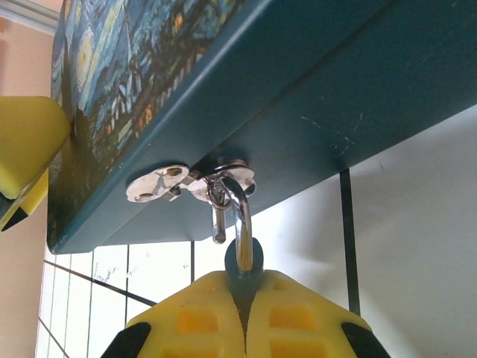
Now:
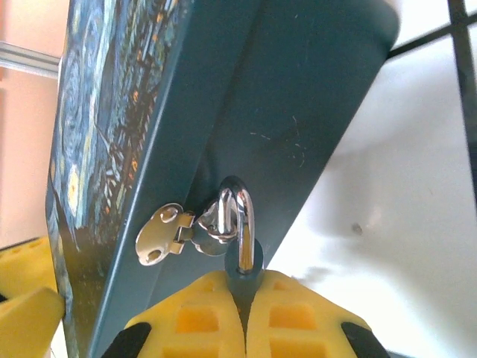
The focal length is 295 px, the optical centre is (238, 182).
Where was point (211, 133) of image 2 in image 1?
moved
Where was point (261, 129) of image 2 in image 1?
moved
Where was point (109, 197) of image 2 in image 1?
moved
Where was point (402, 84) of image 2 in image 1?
out of view
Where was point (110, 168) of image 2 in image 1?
moved
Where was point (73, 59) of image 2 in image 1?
out of view
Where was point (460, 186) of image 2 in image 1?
out of view
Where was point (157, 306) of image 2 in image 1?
on the gripper
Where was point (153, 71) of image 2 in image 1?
moved
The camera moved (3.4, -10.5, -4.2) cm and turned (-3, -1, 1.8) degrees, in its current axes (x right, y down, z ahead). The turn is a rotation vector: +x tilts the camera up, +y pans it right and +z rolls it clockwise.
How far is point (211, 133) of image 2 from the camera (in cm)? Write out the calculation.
Match in image 1: it moved, so can't triangulate
Depth ~ 7.4 cm
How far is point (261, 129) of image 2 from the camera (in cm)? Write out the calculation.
Match in image 1: it moved, so can't triangulate
Depth ~ 8.3 cm
